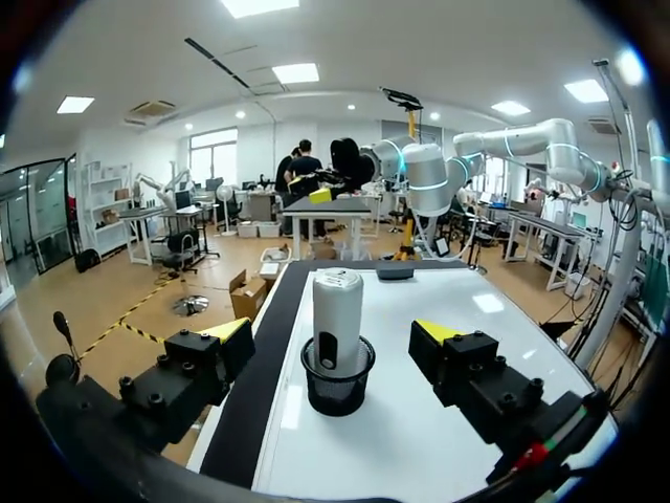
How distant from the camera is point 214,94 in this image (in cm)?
273.8

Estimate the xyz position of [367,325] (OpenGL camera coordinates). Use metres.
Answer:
(0.069, -0.168, -0.435)

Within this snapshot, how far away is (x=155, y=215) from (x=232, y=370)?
3.385m

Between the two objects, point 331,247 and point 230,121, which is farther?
point 230,121

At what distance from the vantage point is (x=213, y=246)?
3301 millimetres

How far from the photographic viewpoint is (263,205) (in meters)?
3.911

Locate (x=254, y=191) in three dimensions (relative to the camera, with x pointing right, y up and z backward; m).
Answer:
(-1.551, 1.038, -4.040)

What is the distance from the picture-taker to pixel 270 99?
3216mm

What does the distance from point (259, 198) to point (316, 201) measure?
3.797 m

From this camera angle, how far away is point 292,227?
3817mm

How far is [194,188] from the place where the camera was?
117.98 inches

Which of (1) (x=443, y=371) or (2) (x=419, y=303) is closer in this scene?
(1) (x=443, y=371)

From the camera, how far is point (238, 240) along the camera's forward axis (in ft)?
11.998

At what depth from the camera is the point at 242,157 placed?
5.039 metres

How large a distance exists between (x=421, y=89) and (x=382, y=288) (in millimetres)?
3758

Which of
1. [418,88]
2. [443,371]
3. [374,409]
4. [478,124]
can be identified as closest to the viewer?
[443,371]

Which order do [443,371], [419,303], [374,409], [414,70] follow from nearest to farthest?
1. [443,371]
2. [374,409]
3. [419,303]
4. [414,70]

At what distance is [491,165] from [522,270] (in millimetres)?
3368

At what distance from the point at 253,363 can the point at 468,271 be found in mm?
719

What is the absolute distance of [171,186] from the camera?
8.739 feet

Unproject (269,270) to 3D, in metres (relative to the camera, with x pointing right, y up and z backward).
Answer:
(-0.545, -0.221, -1.797)

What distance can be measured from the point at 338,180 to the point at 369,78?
10.845 ft
